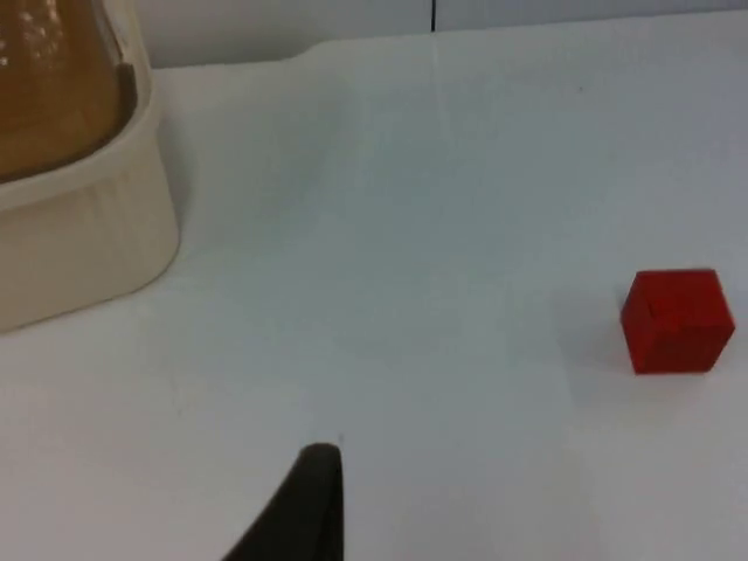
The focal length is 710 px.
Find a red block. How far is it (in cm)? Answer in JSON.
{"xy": [677, 321], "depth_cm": 44.3}
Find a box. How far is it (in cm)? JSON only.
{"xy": [70, 223], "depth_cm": 46.0}
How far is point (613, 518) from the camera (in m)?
0.420
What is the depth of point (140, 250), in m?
0.516
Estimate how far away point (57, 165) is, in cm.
43.2
